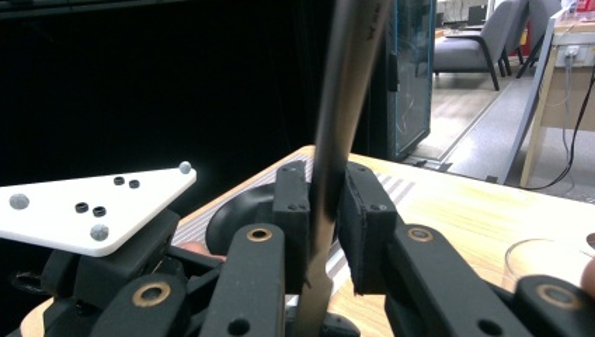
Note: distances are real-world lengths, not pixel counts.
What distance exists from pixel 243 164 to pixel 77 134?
0.697 m

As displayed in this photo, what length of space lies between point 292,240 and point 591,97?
1.658m

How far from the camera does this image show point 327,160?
8.5 cm

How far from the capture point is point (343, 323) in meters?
0.138

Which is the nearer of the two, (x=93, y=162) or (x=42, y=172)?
(x=42, y=172)

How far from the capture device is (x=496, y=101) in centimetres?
262.7

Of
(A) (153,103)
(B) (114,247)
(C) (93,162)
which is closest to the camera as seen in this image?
(B) (114,247)

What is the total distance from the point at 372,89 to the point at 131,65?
40.83 inches

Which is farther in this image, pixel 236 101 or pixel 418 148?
pixel 418 148

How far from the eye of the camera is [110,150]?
3.391ft

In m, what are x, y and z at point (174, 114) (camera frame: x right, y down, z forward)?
(-0.470, -0.208, 1.175)

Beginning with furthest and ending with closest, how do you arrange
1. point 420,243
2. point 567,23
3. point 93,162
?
point 567,23
point 93,162
point 420,243

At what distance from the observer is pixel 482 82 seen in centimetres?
318.6

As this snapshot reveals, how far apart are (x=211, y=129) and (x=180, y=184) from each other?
1232mm

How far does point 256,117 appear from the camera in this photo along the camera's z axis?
148.4cm

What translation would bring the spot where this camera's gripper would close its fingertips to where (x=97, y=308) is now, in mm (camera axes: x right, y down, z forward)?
(-90, 50, 11)

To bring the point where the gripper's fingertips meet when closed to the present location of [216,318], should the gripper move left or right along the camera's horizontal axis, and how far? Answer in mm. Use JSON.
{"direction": "left", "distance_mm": 21}

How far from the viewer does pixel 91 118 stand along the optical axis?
97.3cm

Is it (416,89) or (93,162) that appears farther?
(416,89)

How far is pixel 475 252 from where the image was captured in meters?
0.381

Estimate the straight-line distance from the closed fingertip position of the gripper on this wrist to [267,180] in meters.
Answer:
0.519

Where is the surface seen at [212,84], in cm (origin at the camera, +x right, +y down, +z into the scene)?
(-34.9, -34.8, 127.0)

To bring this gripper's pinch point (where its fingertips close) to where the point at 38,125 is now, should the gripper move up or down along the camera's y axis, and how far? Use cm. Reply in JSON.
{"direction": "up", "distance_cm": 13.1}

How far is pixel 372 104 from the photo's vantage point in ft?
4.989

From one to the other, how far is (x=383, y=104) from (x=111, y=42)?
3.834ft

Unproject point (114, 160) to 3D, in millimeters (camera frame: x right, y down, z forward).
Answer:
(-631, -26, 1051)

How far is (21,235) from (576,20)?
1770mm
